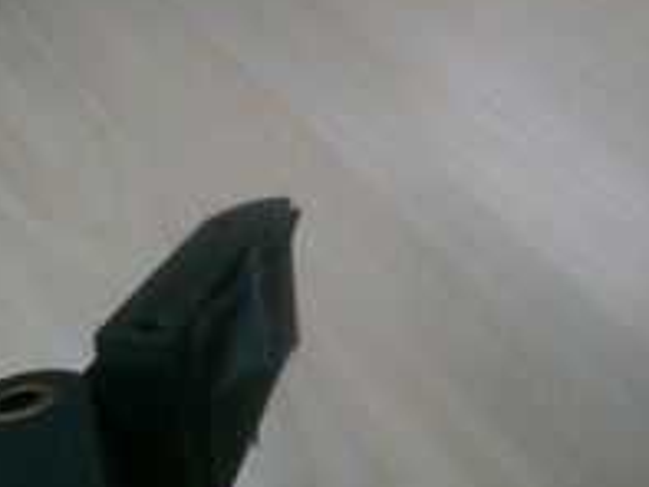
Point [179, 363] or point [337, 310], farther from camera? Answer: Point [337, 310].
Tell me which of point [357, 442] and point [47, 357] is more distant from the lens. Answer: Point [47, 357].
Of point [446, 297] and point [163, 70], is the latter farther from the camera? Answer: Yes.
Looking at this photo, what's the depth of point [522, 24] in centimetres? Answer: 15.7 cm.
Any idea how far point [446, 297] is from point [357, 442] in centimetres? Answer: 3.2 cm.
